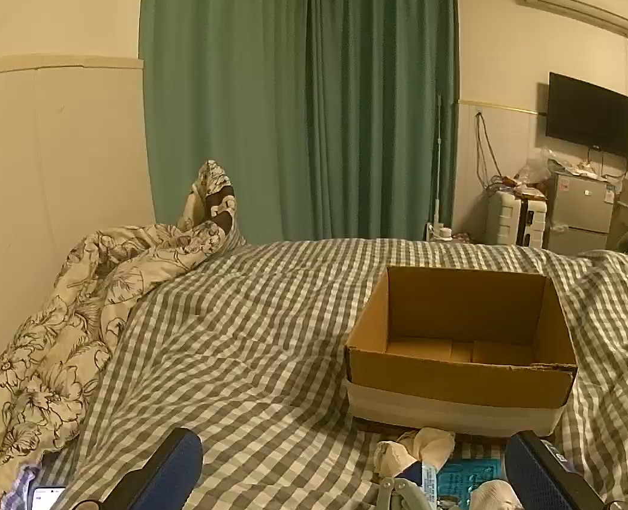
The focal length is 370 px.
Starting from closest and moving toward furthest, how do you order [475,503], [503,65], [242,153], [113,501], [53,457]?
[113,501] → [475,503] → [53,457] → [242,153] → [503,65]

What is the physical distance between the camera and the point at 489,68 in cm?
194.0

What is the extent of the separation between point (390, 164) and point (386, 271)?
2003mm

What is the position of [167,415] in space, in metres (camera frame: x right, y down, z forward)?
(-0.130, 0.132, 0.278)

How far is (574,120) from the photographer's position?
179.4cm

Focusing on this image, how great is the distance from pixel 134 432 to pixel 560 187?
2115mm

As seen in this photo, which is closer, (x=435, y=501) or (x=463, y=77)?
(x=435, y=501)

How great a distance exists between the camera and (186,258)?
1.912 ft

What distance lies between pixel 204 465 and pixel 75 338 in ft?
1.165

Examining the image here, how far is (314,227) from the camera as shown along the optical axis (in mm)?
2541

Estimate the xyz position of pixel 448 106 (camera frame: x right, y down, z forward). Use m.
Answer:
(0.813, -0.981, 2.104)

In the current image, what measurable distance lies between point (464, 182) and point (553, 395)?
7.131 feet

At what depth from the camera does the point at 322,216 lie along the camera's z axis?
250.5 cm

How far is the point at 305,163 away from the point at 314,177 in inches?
5.03

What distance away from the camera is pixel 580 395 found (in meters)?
0.320

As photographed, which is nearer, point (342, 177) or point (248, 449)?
point (248, 449)

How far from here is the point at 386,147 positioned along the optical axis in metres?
2.319

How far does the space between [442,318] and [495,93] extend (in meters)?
2.116

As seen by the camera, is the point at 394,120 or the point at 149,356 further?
the point at 394,120

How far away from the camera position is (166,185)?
96.4 centimetres

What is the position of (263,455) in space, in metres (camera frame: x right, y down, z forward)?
(-0.042, 0.151, 0.250)

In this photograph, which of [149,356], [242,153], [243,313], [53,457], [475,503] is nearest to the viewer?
[475,503]

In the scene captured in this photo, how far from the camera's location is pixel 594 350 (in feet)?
1.220
